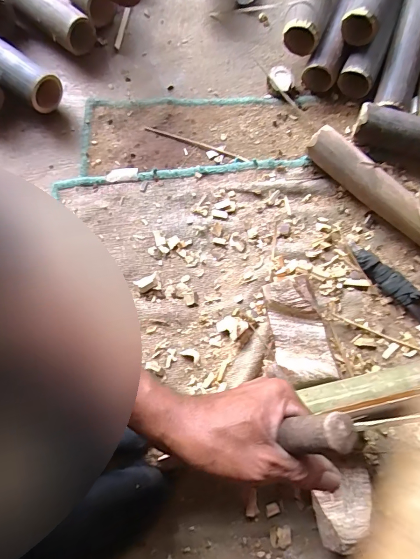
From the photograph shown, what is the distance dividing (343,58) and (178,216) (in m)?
0.371

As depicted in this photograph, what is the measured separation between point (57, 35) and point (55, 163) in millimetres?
210

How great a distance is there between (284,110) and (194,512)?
61.2 cm

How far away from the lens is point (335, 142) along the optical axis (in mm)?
509

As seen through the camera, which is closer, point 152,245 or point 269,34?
point 152,245

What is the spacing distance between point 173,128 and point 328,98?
0.872ft

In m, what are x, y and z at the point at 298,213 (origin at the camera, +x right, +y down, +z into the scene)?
(0.140, -0.103, 0.557)

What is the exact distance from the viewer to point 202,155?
1.914ft

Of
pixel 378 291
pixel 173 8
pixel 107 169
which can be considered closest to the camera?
pixel 378 291

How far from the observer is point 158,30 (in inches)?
24.88

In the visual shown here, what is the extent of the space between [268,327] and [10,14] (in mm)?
686

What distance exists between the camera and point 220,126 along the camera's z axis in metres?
0.591

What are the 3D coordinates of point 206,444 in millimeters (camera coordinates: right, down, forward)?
(-2, 119, 268)

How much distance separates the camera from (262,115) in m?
0.594

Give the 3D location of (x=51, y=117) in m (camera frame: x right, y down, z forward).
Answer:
(-0.253, -0.262, 0.596)

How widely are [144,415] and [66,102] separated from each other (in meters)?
0.546

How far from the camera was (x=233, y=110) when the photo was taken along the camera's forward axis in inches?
23.40

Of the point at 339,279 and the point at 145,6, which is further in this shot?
the point at 145,6

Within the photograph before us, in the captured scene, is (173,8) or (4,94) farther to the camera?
(173,8)

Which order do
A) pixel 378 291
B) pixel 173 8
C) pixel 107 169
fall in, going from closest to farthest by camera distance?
pixel 378 291 < pixel 107 169 < pixel 173 8

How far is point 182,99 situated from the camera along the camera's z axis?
60.3 cm

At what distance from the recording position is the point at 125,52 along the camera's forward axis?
62.7 centimetres

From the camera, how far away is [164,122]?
1.946 feet
